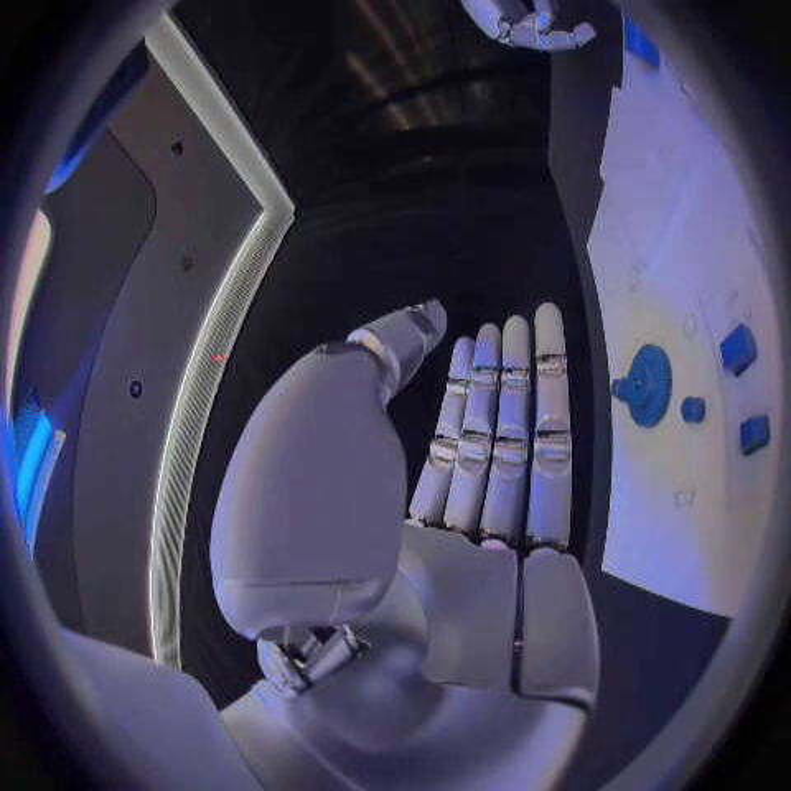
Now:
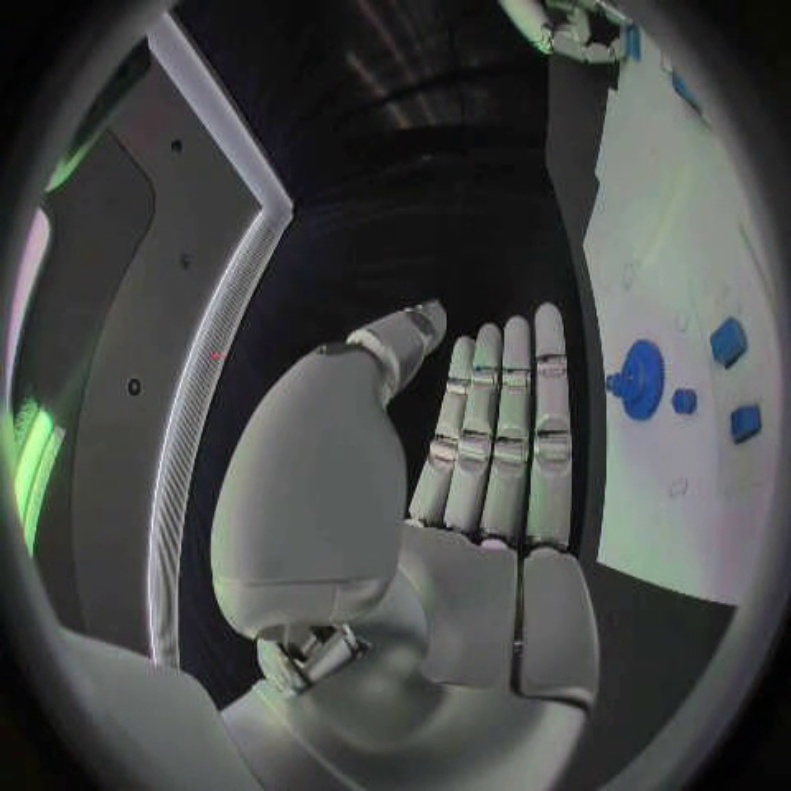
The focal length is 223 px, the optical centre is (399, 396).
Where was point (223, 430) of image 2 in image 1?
[224, 433]
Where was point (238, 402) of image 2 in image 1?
[239, 405]
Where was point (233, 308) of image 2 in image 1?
[234, 311]
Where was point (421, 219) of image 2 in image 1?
[421, 221]
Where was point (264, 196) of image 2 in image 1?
[265, 198]
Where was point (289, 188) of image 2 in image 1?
[290, 190]
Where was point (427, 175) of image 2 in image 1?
[428, 176]
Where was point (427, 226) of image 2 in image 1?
[428, 227]
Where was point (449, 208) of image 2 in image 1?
[450, 209]
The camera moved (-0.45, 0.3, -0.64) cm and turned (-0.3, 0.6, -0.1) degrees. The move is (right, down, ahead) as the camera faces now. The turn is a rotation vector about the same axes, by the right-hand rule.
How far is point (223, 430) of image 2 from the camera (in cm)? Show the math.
Same point in image 1: (224, 433)
Lens distortion: too large to triangulate
Estimated depth ≈ 96.6 cm
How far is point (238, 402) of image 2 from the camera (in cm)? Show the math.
Same point in image 1: (239, 405)
Lens distortion: too large to triangulate
Estimated depth ≈ 95.8 cm
